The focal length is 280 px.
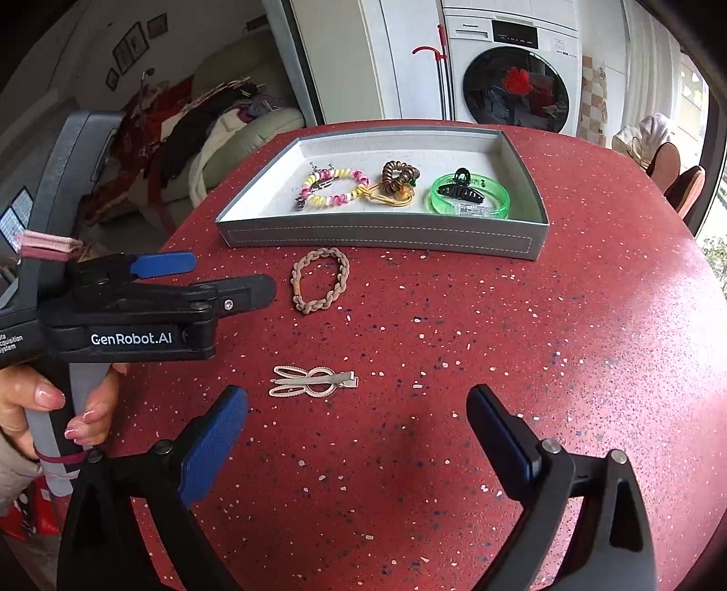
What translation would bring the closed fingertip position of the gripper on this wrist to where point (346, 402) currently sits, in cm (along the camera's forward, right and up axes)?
(2.2, -0.7, -1.5)

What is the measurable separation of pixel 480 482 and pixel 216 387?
0.573 ft

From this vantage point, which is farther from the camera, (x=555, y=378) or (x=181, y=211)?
(x=181, y=211)

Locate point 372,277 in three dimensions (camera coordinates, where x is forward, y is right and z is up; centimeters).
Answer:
(20.3, 1.2, 2.4)

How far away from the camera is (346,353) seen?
17.1cm

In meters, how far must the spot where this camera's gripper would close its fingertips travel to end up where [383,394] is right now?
0.03

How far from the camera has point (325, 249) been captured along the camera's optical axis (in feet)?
0.73

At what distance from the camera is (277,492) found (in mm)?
126

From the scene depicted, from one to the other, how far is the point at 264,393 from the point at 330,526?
91mm

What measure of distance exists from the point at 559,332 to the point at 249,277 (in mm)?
191

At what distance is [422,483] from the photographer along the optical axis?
0.12 meters

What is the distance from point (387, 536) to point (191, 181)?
1217 mm

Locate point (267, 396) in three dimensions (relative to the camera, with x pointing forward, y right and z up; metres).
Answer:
(0.163, -0.055, -0.053)

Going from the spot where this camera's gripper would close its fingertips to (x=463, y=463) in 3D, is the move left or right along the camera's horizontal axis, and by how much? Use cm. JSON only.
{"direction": "right", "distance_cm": 5.4}

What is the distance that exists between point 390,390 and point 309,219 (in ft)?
0.46

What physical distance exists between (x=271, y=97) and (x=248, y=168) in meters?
0.97

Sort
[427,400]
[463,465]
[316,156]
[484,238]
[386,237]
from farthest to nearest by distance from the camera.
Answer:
[316,156], [386,237], [484,238], [427,400], [463,465]

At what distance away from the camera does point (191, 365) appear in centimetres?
18.9

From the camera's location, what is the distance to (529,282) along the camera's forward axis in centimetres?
17.3

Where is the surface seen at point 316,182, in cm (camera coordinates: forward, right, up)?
(27.9, -4.2, 13.8)

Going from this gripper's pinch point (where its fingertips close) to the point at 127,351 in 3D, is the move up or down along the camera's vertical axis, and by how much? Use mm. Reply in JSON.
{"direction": "up", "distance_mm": 21}

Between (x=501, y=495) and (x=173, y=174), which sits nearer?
(x=501, y=495)

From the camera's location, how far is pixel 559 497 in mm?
42

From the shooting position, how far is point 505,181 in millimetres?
247

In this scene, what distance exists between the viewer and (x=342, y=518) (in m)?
0.11

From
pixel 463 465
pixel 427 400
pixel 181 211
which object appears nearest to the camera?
pixel 463 465

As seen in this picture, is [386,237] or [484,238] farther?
[386,237]
